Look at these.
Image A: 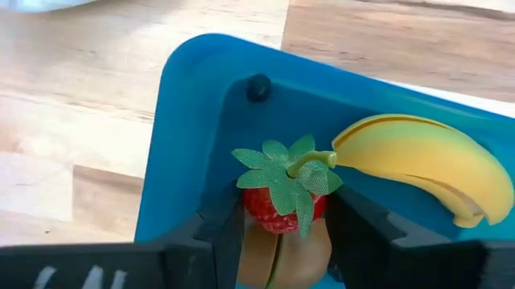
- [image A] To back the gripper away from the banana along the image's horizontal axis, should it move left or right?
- left
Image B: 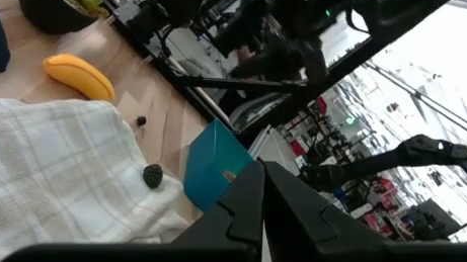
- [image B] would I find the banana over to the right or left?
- left
